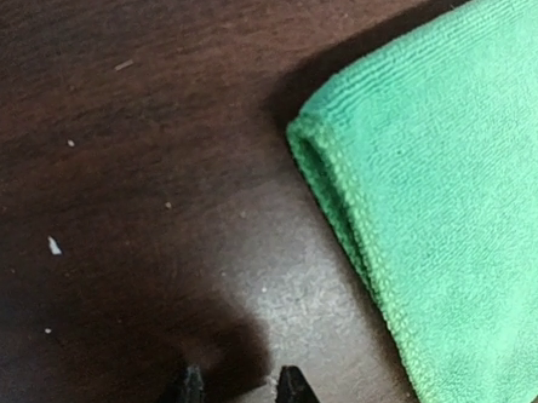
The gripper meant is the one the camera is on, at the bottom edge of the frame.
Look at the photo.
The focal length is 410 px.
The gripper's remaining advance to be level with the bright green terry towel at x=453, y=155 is 3.5 centimeters.
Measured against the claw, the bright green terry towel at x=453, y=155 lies right.
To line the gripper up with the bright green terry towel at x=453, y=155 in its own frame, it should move 6.1 centimeters right and 4.9 centimeters up.
